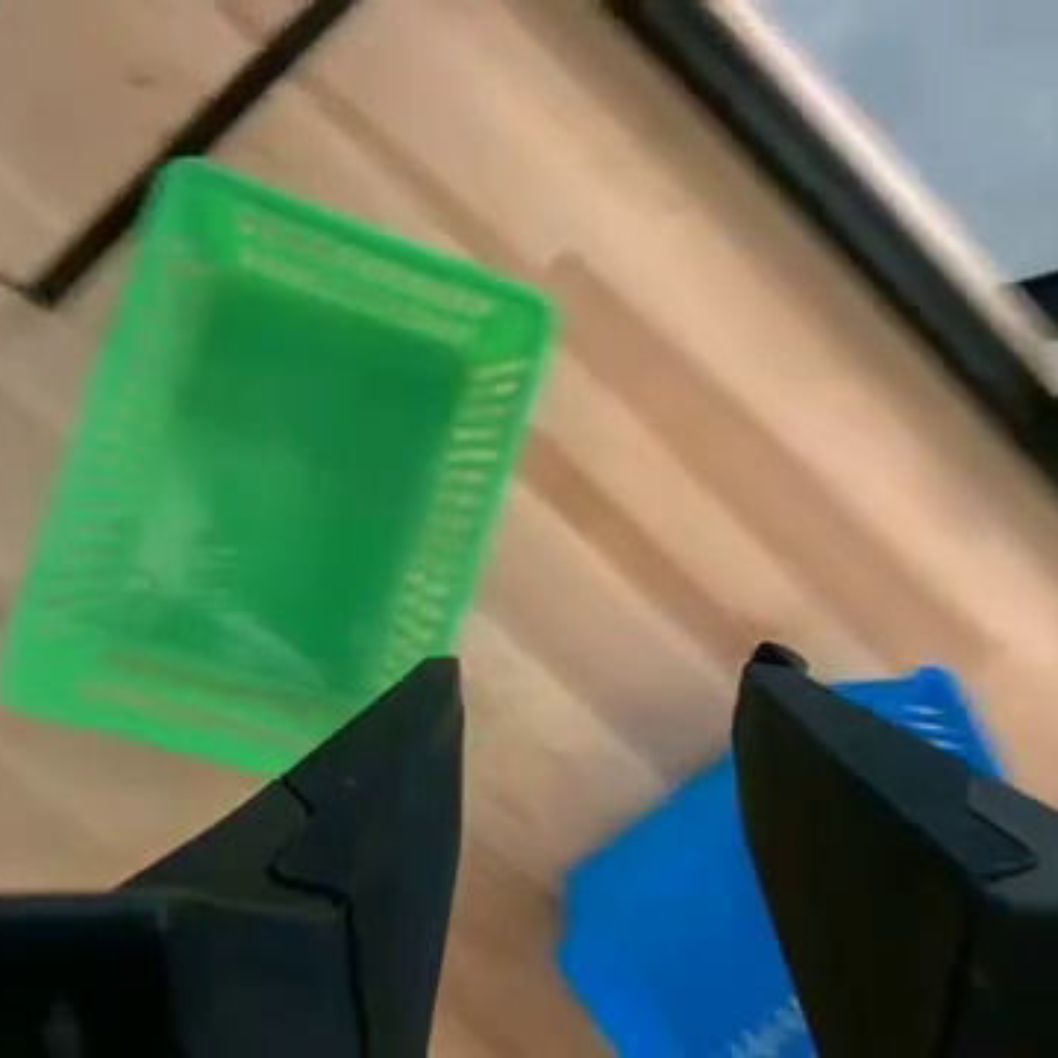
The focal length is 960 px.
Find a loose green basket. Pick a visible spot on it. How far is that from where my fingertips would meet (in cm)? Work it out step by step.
Where the fingertips would meet: pixel (613, 693), depth ≈ 10.9 cm
Loose green basket: pixel (277, 468), depth ≈ 31.5 cm
Ahead = object depth - fingertip depth = 31.5 - 10.9 = 20.6 cm
Right of the fingertips ≈ -9.1 cm
Down from the fingertips ≈ -3.9 cm
Straight-line distance = √(ahead² + right² + down²) = √(20.6² + (-9.1)² + (-3.9)²) = 22.9 cm
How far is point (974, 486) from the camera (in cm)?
37.2
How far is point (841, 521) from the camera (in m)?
0.36
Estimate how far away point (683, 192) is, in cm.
34.3
